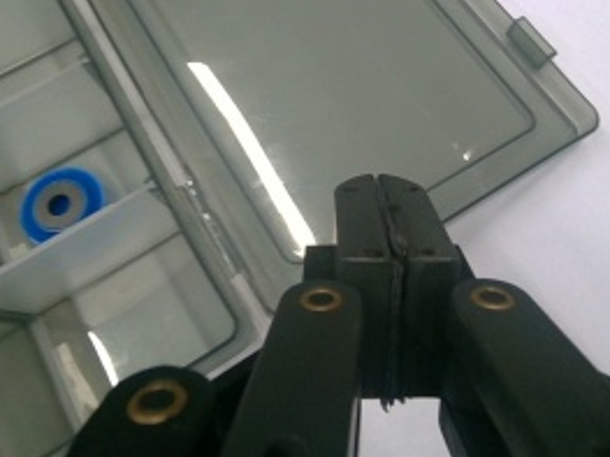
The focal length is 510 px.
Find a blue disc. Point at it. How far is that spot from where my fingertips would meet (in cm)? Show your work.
Where the fingertips would meet: at (370, 212), depth ≈ 11.2 cm
Blue disc: at (63, 198), depth ≈ 17.8 cm
Forward = object depth − fingertip depth = 17.8 − 11.2 = 6.6 cm
Right of the fingertips ≈ -10.3 cm
Down from the fingertips ≈ -0.1 cm
Total distance = √(forward² + right² + down²) = √(6.6² + (-10.3)² + (-0.1)²) = 12.2 cm
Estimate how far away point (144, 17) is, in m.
0.208
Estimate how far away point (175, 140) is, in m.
0.190
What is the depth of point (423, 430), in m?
0.158
